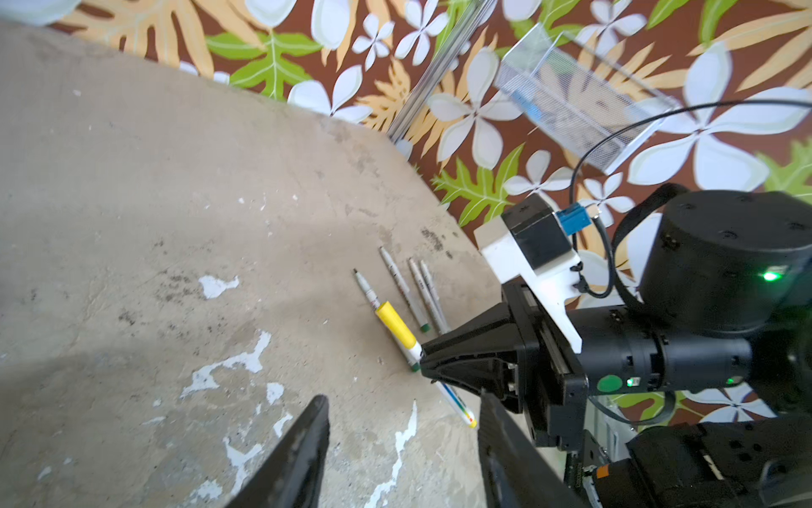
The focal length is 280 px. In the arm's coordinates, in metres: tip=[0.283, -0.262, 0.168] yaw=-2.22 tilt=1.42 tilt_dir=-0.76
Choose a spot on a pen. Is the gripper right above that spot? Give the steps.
Pen: pixel (415, 309)
Going straight down, the gripper lands: below the picture
Error right in the picture ≈ 0.127 m
Error up in the picture ≈ 0.215 m
Picture right, in the arm's axes = (cos(yaw), sin(yaw)) = (cos(-2.22), sin(-2.22)) = (-0.605, -0.797)
Picture up, in the arm's axes = (-sin(yaw), cos(yaw)) = (0.797, -0.605)
Move = error right × picture right + error up × picture up = 0.127 × (-0.605, -0.797) + 0.215 × (0.797, -0.605) = (0.095, -0.231) m
Target = tip + move = (0.283, -0.262) + (0.095, -0.231) = (0.378, -0.493) m
Distance to move = √(0.095² + (-0.231)²) = 0.250 m
Lined up (within 0.02 m)? 0.250 ≥ 0.02, so no
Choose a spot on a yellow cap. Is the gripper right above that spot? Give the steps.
Yellow cap: pixel (387, 314)
Going straight down, the gripper lands: below the picture
Error right in the picture ≈ 0.030 m
Error up in the picture ≈ 0.098 m
Picture right, in the arm's axes = (cos(yaw), sin(yaw)) = (cos(-2.22), sin(-2.22)) = (-0.605, -0.797)
Picture up, in the arm's axes = (-sin(yaw), cos(yaw)) = (0.797, -0.605)
Move = error right × picture right + error up × picture up = 0.030 × (-0.605, -0.797) + 0.098 × (0.797, -0.605) = (0.060, -0.083) m
Target = tip + move = (0.283, -0.262) + (0.060, -0.083) = (0.343, -0.345) m
Distance to move = √(0.060² + (-0.083)²) = 0.102 m
Lined up (within 0.02 m)? 0.102 ≥ 0.02, so no
